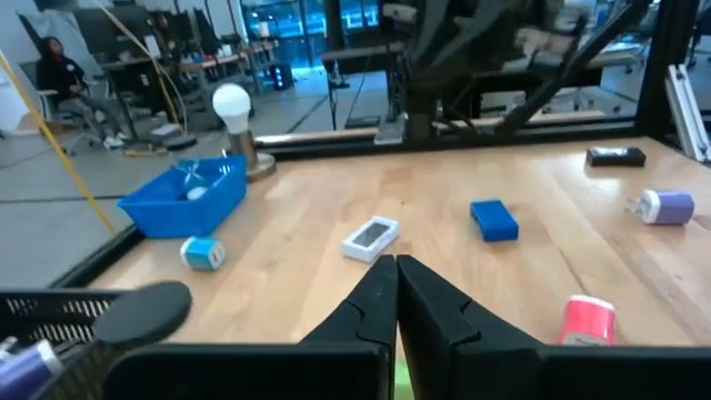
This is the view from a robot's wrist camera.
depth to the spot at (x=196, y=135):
3.876 meters
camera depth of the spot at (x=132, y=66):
3.586 meters
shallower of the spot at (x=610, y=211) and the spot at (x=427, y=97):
the spot at (x=610, y=211)
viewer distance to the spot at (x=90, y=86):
3.659 meters
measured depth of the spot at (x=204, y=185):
0.535 meters
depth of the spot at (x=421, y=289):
0.080 meters
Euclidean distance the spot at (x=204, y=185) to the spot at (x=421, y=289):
0.518 meters
